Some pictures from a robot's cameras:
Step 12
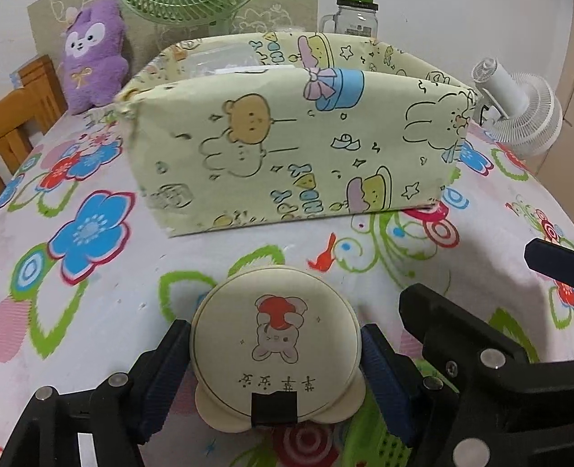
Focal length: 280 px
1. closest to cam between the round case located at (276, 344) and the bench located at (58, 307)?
the round case
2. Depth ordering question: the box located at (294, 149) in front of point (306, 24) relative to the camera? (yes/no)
yes
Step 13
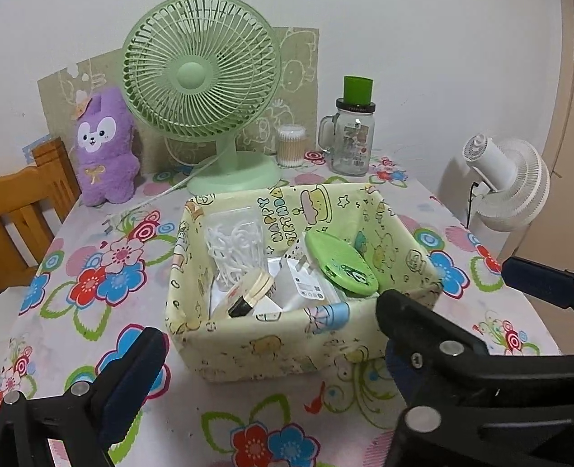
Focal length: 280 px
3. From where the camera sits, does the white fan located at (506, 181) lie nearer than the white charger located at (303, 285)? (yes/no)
no
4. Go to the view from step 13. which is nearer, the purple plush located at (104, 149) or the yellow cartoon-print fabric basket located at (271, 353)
the yellow cartoon-print fabric basket
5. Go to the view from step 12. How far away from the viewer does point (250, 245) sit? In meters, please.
0.168m
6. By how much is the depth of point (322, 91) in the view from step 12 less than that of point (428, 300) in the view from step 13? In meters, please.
0.071m
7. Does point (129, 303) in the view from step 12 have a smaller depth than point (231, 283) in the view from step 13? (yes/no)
yes
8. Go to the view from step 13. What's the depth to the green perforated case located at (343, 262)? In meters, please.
0.258m
